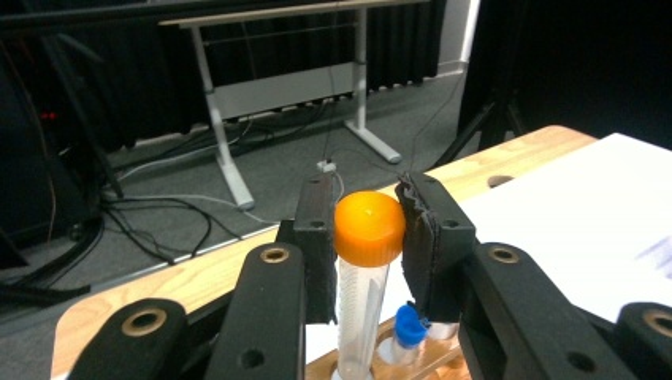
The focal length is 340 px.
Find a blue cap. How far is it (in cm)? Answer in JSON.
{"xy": [409, 328], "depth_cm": 16.0}
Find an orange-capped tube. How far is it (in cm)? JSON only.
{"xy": [370, 224], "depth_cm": 9.0}
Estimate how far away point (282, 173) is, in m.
1.624
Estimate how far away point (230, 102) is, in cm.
154.9
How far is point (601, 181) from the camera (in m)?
0.457
